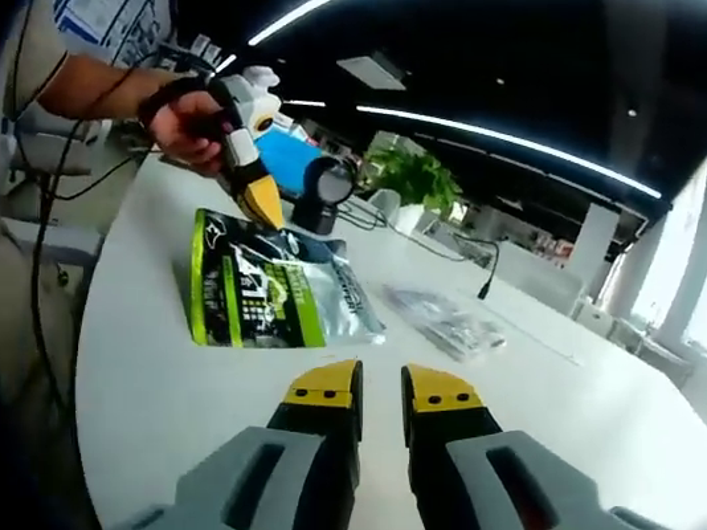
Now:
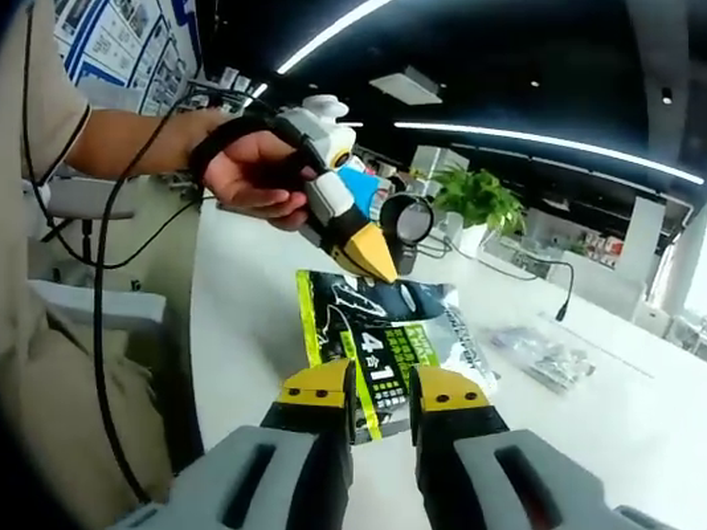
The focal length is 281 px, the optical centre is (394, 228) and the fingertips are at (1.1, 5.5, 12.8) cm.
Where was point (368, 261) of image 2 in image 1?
[259, 206]
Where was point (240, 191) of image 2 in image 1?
[176, 140]
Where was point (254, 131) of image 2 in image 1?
[195, 90]
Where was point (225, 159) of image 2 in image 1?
[169, 111]
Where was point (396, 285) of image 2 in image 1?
[284, 232]
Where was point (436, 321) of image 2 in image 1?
[319, 266]
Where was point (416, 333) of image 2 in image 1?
[295, 270]
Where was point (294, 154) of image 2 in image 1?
[221, 111]
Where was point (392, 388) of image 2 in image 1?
[260, 306]
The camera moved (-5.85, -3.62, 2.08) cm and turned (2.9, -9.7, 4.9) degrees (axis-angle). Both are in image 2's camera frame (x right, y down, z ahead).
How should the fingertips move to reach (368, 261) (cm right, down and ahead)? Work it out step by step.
Same point in image 1: (259, 206)
Lens distortion: too large to triangulate
Depth ≈ 20.9 cm
Right of the camera = (x - centre x) * depth / focal length = (368 - 394) * 20.9 / 281 = -1.9 cm
Down from the camera = (y - centre y) * depth / focal length = (261 - 228) * 20.9 / 281 = 2.5 cm
Offset = (right, down, depth) - fingertips = (-1.9, 2.5, 20.9) - (1.1, 5.5, 12.8) = (-3.0, -3.0, 8.1) cm
Between the fingers? no
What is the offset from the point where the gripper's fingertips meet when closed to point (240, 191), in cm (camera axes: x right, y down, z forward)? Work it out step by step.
Same point in image 1: (176, 140)
Lens distortion: too large to triangulate
Depth ≈ 21.4 cm
Right of the camera ≈ -13.2 cm
Down from the camera ≈ -3.2 cm
Offset = (right, down, depth) - fingertips = (-13.2, -3.2, 21.4) - (1.1, 5.5, 12.8) = (-14.3, -8.7, 8.6) cm
Between the fingers? no
